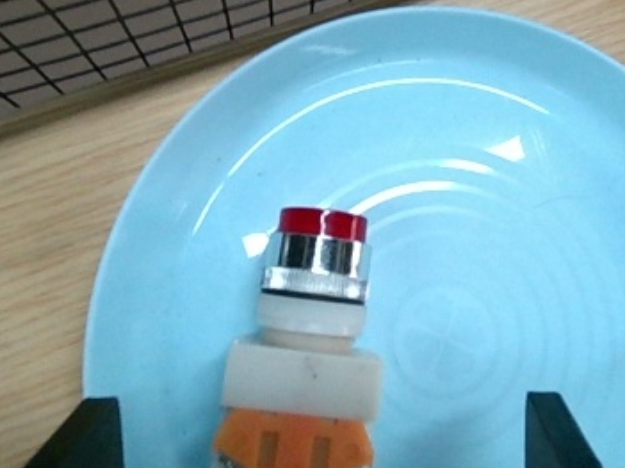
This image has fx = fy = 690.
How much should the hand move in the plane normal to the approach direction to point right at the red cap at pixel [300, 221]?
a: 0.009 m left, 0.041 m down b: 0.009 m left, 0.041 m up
b: 0.009 m left, 0.041 m up
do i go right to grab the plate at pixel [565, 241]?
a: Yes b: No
a: Yes
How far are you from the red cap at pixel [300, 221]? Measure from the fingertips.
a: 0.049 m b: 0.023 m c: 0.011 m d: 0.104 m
a: 0.049 m
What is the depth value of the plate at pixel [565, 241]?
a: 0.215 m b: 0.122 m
a: 0.215 m
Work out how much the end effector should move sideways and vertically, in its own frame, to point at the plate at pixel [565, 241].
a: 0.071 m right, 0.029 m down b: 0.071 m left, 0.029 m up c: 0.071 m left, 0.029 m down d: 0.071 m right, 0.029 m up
d: 0.071 m right, 0.029 m up
